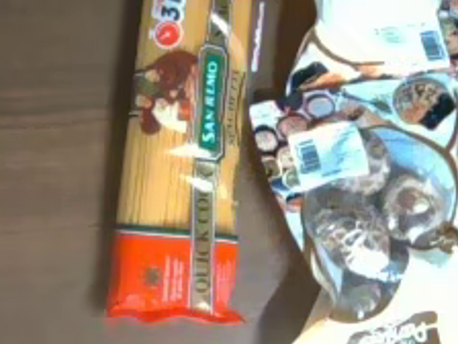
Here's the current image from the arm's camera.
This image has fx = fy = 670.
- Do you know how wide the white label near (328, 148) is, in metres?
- Roughly 0.049 metres.
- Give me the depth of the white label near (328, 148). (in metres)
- Roughly 0.465 metres.
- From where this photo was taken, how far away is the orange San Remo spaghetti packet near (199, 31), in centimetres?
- Roughly 45.8 centimetres.
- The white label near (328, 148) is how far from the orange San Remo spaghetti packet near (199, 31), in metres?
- Roughly 0.121 metres.
